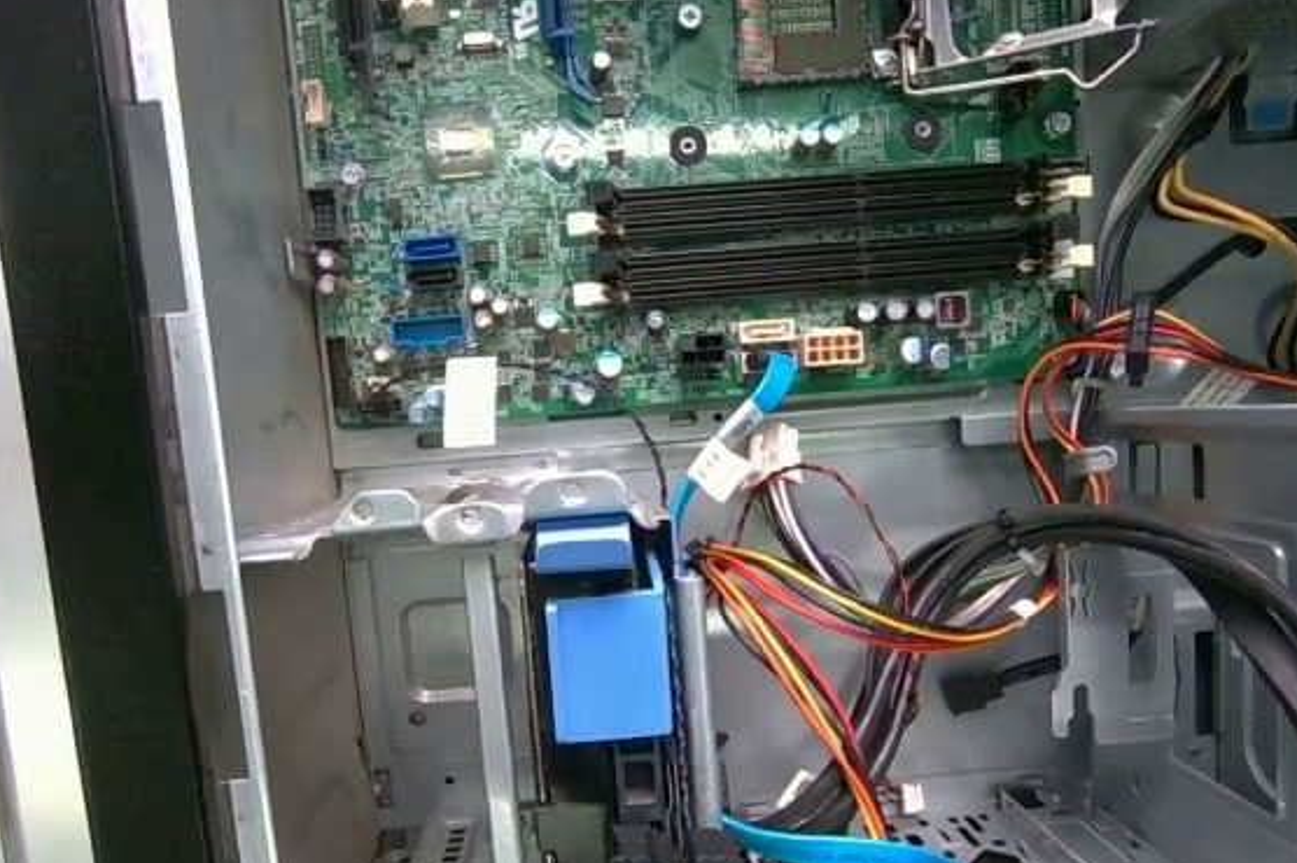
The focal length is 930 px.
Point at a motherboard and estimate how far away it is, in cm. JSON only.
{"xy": [626, 171], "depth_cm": 29.2}
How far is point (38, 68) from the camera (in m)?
0.13
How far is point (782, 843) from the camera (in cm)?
22.2
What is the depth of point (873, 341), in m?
0.30
